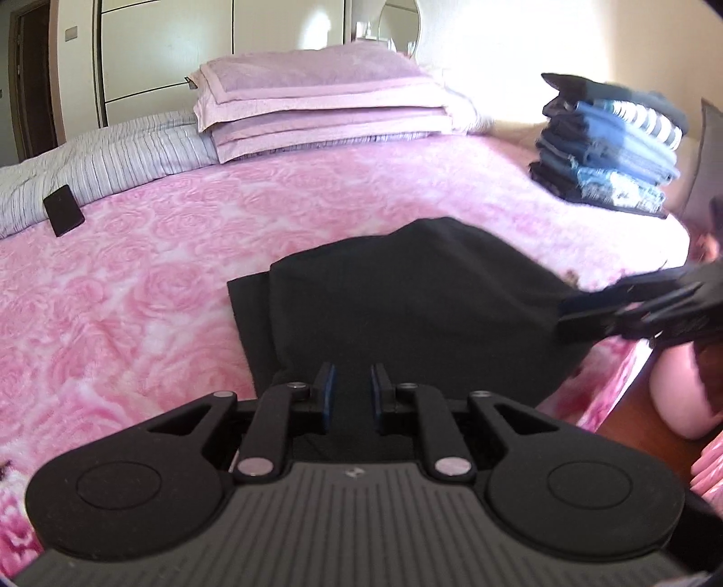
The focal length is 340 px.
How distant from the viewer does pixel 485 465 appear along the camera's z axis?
7.4cm

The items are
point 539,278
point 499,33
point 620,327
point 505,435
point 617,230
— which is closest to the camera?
point 505,435

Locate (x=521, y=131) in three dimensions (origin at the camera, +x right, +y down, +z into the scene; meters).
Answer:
(0.585, -0.573, 1.007)

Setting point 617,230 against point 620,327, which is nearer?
point 620,327

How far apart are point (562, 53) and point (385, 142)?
0.987m

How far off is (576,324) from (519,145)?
1.086 m

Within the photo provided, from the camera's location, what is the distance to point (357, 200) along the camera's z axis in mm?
559

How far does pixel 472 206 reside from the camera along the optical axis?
54.3cm

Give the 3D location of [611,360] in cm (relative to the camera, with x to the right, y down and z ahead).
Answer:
(24.7, 6.8, 25.5)

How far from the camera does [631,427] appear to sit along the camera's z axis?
67.1 cm

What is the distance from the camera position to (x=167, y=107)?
5.295ft

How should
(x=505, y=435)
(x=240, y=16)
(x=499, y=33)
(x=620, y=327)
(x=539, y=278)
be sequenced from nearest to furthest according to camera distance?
1. (x=505, y=435)
2. (x=620, y=327)
3. (x=539, y=278)
4. (x=499, y=33)
5. (x=240, y=16)

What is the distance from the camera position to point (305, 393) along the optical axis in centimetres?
10.4

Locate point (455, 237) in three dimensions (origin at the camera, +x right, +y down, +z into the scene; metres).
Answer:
(0.106, -0.058, 0.352)

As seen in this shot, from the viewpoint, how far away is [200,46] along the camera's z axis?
149.9 centimetres

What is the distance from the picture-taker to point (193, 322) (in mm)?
294

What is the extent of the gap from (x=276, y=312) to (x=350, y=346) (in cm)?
7.3

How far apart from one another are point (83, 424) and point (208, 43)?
2.237m

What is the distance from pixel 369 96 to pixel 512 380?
805mm

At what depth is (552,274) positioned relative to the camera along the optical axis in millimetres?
309

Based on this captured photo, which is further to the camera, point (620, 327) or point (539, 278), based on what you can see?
point (539, 278)

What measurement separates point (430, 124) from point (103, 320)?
38.36 inches
